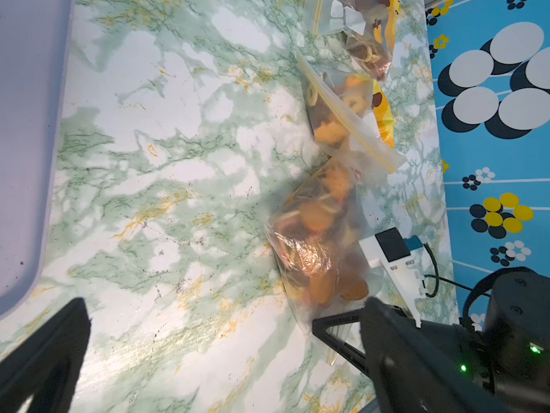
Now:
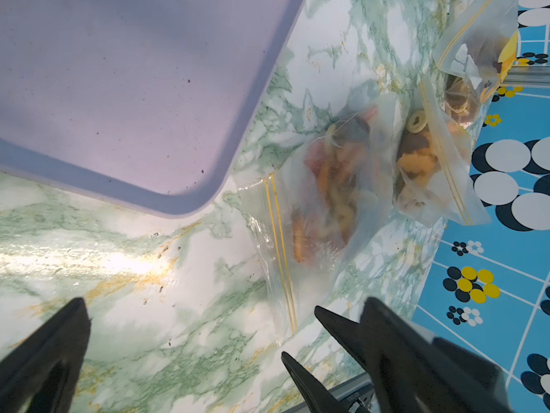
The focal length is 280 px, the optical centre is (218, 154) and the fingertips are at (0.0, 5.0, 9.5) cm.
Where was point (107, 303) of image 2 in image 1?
out of view
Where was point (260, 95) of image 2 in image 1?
[54, 167]
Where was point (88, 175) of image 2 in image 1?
out of view
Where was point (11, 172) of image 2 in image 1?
out of view
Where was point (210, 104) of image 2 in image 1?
out of view
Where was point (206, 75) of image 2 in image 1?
out of view
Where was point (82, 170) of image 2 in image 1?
out of view
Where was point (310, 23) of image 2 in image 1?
[105, 74]
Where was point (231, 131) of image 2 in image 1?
[37, 212]
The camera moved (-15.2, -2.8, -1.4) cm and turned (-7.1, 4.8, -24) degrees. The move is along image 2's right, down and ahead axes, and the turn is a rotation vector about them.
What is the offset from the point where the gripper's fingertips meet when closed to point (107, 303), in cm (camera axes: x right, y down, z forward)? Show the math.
Same point in image 1: out of view, so can't triangulate
Depth by eye: about 18.0 cm
Right of the camera: about -7.2 cm
Down from the camera: about 9.0 cm
From the fingertips = (right, down, depth) - fingertips = (-7.2, 9.0, 18.0) - (0.0, 5.0, 9.5) = (-7.2, 4.0, 8.5) cm
Between the fingers? no
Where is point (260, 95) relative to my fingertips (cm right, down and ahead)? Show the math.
Same point in image 1: (54, 167)
Lens distortion: small
Without the rotation = (54, 167) rotated by (7.1, -4.8, 24) degrees = (35, 55)
Parallax in x = 35 - 260 = -225 px
Pixels from centre = 35 - 218 = -183 px
Depth = (focal length * move right - pixels from centre * move ahead) / parallax = (280 * (-15.2) - (-183) * (-1.4)) / (-225) = (-4256 - 256.2) / (-225) = -4512.2 / (-225) = 20.1 cm
Right of the camera: about 3.0 cm
Down from the camera: about -4.0 cm
From the fingertips = (right, down, depth) - fingertips = (3.0, -4.0, 20.1) - (0.0, 5.0, 9.5) = (3.0, -9.0, 10.6) cm
Between the fingers? no
